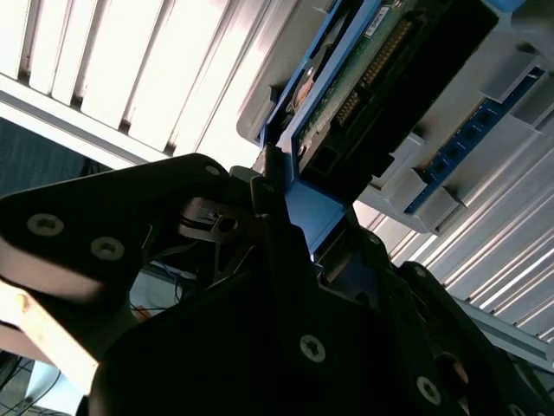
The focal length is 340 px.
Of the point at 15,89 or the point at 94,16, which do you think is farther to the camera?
the point at 15,89

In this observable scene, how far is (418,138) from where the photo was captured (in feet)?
0.868

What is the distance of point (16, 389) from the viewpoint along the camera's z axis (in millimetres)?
1877

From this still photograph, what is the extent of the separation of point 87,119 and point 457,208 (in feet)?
1.032

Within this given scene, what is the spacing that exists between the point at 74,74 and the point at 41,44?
27 millimetres

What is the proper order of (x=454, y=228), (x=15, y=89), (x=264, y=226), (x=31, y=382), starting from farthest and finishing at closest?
1. (x=31, y=382)
2. (x=454, y=228)
3. (x=15, y=89)
4. (x=264, y=226)

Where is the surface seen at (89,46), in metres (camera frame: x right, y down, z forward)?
(-0.136, -0.116, 0.247)

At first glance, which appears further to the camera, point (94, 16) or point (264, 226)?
point (94, 16)

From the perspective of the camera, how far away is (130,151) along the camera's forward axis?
0.290 meters

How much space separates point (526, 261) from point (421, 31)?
35.6cm

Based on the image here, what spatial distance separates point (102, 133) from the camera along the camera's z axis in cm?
28.2

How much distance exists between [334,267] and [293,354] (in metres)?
0.066

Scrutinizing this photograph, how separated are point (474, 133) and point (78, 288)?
0.276 metres

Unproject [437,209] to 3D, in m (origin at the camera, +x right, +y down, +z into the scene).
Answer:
(0.140, 0.003, 0.296)

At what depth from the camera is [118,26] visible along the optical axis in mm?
240

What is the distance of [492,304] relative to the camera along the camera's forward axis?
38.6cm

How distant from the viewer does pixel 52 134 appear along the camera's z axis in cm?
28.1

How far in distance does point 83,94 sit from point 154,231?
23.0cm

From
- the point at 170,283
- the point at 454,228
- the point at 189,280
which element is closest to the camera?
the point at 454,228

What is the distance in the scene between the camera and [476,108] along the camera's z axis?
10.35 inches

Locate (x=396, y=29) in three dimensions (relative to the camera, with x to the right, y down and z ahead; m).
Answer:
(0.035, -0.051, 0.099)

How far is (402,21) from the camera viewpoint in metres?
0.098

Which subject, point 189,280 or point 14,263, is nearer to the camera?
point 14,263
